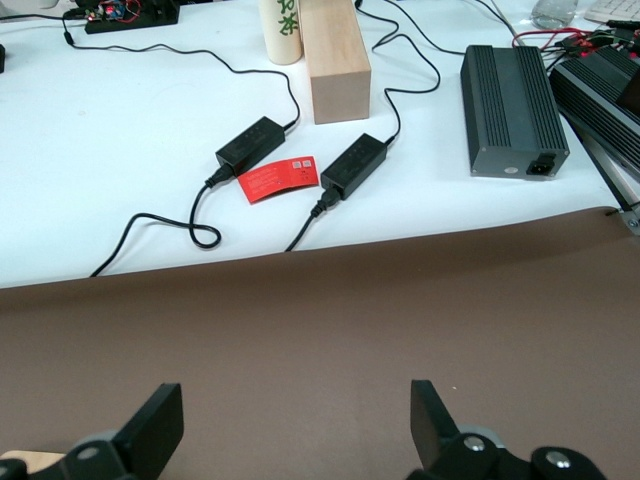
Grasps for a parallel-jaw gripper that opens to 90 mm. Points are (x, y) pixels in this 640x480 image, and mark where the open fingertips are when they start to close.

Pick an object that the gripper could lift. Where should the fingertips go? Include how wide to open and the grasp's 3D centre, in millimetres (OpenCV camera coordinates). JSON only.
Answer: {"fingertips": [[323, 164], [369, 192]], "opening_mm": 87, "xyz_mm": [32, -98, 571]}

